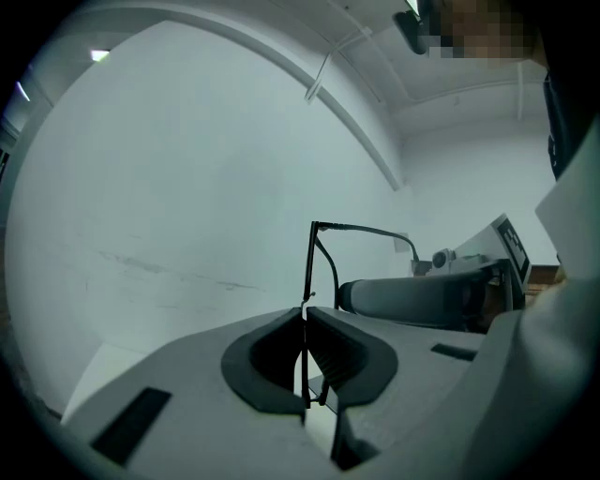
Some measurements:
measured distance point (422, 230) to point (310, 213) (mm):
1341
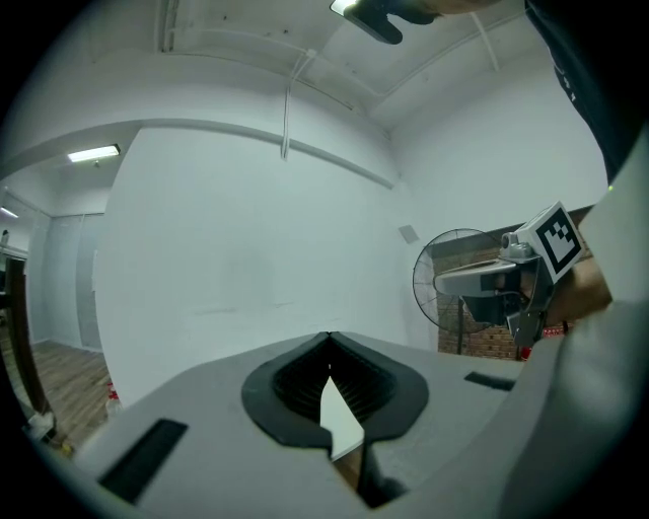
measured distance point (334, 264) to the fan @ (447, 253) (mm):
1345
